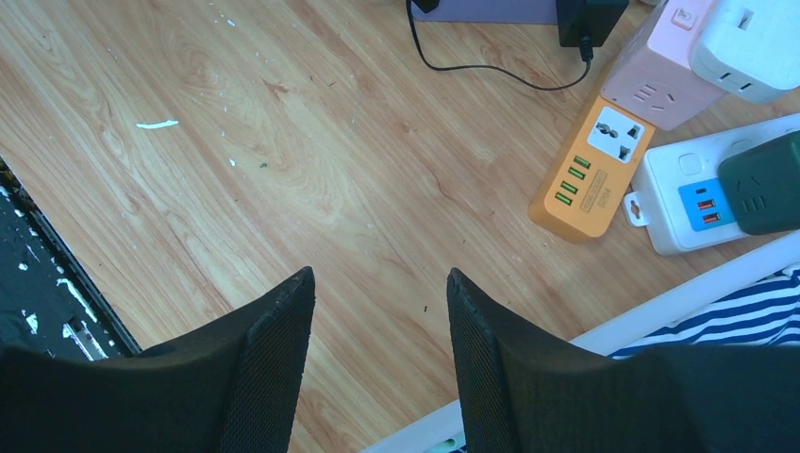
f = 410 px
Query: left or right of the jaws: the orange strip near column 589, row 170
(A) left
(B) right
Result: B
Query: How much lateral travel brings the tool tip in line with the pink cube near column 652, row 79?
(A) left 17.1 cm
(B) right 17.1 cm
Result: B
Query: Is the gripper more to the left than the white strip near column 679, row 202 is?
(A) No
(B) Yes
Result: B
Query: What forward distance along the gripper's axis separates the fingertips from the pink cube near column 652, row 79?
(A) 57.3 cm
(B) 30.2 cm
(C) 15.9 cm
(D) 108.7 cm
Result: C
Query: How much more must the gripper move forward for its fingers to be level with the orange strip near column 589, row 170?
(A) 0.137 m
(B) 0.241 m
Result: A
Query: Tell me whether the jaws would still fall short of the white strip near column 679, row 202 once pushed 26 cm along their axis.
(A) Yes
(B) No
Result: B
